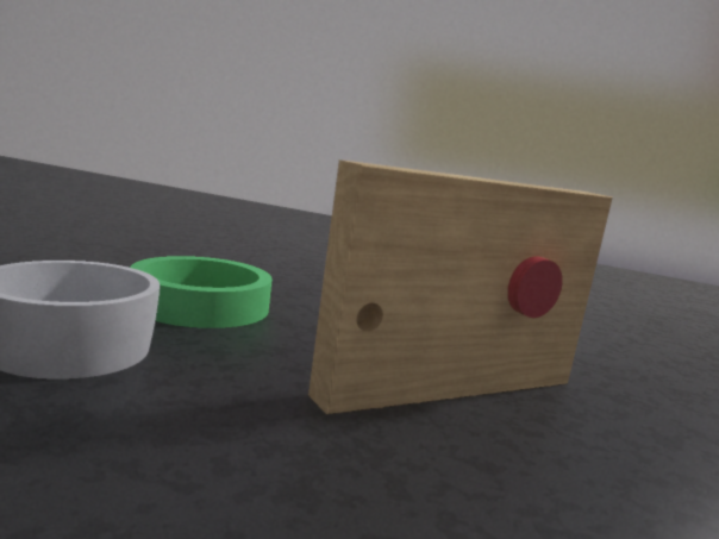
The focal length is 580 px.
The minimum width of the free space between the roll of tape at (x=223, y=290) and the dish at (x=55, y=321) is 0.02 m.
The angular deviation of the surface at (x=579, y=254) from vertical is 0 deg.
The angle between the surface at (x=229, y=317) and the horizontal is 90 deg.
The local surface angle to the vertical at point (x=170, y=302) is 0 deg.
